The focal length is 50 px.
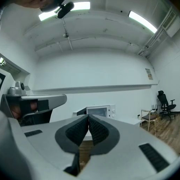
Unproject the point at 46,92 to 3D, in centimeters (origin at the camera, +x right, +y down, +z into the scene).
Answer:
(-137.3, 7.8, 141.6)

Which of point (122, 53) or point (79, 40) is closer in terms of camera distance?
point (79, 40)

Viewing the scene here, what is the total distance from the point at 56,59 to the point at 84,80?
1321 mm

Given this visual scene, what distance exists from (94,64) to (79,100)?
1117 millimetres

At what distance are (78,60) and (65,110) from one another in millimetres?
1530

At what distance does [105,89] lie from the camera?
1468 mm

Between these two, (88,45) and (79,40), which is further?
(88,45)

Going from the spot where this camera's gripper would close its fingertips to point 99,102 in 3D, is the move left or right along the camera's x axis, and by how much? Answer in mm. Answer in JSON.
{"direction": "right", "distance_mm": 277}

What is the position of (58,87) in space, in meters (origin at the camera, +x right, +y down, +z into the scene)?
(-0.859, -0.061, 1.322)

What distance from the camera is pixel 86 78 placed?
1385mm

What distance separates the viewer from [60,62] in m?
1.497

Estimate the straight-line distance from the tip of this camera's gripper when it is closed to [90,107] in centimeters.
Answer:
60.2

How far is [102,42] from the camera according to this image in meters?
1.441

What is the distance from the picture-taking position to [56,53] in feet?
5.192

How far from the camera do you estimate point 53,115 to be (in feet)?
4.202

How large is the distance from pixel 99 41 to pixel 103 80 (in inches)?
55.24

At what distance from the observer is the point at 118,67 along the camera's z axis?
1.480 m

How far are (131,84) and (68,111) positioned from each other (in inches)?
77.48

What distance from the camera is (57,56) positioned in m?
1.550

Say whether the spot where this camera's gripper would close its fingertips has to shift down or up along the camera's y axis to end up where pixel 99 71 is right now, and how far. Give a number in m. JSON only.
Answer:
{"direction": "up", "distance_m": 0.571}

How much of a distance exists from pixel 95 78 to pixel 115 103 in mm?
889

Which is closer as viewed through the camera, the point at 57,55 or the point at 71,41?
the point at 71,41

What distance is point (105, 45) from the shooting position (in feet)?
5.115

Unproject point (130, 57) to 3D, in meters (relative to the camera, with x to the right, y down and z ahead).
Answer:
(1.587, -1.256, 1.600)

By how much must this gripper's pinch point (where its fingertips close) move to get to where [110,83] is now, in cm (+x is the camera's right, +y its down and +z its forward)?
(54.9, -23.4, 125.7)
